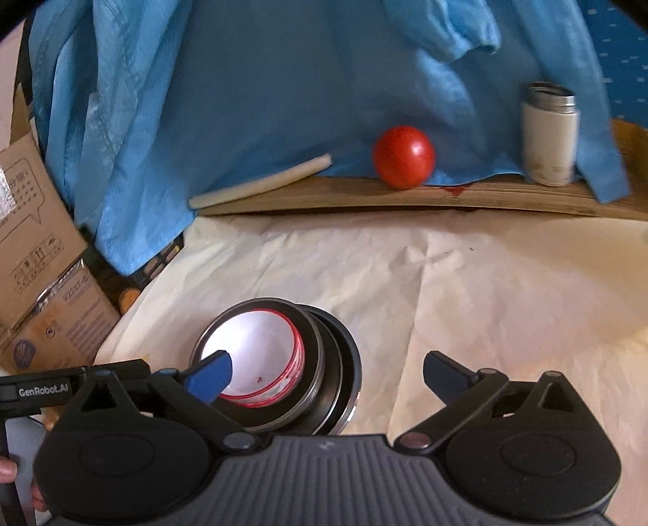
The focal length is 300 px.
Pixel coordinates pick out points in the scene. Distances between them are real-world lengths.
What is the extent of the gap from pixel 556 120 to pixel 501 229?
0.146m

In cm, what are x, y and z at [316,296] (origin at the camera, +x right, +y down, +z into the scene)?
(-1.2, 1.8, 34.3)

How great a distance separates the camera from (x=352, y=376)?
9.44 inches

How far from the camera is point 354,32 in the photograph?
0.264 m

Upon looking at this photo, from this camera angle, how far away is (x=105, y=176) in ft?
0.985

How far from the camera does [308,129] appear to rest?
384mm

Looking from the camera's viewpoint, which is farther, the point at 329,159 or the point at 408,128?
the point at 329,159

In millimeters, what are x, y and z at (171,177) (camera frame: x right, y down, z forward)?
(-249, -167, 411)

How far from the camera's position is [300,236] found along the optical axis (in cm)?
42.5

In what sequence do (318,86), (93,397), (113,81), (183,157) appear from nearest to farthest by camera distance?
(93,397) → (113,81) → (318,86) → (183,157)

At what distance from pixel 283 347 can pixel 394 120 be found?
0.287 m

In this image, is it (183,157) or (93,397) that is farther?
(183,157)

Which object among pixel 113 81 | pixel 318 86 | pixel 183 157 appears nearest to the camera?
pixel 113 81

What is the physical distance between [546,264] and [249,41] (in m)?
0.467

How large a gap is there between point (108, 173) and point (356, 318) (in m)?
0.371

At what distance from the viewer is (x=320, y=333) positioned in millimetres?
255

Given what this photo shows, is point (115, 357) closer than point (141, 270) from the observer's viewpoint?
Yes

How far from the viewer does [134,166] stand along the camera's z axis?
35.0 centimetres

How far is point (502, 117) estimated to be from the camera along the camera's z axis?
270mm

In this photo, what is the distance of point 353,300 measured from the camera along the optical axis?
0.325m

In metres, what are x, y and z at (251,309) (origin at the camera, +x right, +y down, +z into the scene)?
(-0.068, 0.025, 0.260)

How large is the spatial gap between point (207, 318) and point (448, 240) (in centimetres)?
32.1

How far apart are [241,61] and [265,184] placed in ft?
0.625
